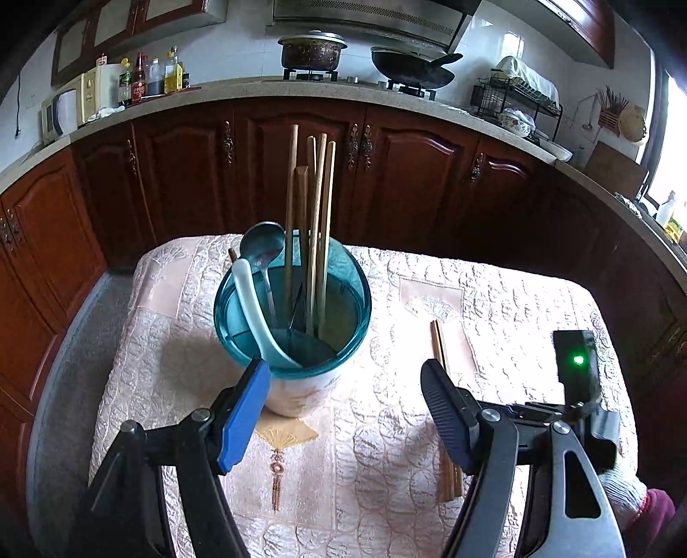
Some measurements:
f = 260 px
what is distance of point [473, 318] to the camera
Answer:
35.5 cm.
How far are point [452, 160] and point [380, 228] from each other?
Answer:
36.6 cm.
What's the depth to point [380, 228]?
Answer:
94.7 cm.
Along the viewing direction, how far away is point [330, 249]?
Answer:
22.0 cm.
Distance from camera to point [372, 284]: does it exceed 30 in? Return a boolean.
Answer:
False
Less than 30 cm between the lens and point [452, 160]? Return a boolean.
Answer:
False
